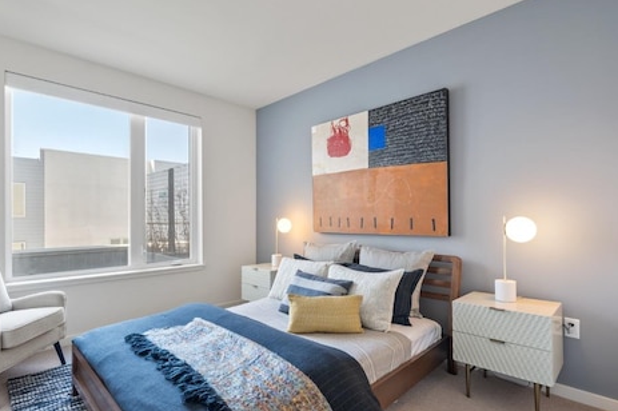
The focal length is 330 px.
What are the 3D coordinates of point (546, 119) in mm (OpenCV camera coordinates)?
(1606, -574, 2374)

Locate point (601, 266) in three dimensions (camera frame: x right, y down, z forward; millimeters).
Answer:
(1830, 392, 2145)

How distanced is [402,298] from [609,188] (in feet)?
4.68

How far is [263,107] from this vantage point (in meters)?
4.51

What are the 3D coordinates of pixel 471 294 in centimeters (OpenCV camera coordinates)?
(120, 67, 246)

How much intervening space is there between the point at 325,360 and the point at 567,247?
1832 mm

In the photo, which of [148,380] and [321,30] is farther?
[321,30]

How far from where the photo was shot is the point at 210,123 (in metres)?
4.12

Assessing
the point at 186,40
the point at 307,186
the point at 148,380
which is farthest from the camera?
the point at 307,186

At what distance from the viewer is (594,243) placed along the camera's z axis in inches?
85.5

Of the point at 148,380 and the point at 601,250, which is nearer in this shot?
the point at 148,380

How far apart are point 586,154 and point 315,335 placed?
2087 millimetres

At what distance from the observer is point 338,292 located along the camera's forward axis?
235 centimetres

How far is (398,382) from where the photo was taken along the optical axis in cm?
205

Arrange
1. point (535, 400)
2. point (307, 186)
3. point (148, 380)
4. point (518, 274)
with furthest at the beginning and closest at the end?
point (307, 186) → point (518, 274) → point (535, 400) → point (148, 380)

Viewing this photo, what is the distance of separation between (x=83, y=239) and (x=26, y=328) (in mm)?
1284

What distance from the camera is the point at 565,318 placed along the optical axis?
7.34ft

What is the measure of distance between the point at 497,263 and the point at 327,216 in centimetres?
164

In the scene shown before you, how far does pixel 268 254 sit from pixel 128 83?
8.29 feet

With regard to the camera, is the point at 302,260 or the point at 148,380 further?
the point at 302,260

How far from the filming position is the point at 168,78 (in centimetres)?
358

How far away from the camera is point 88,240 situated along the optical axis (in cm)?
322

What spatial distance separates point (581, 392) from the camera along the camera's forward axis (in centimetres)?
215
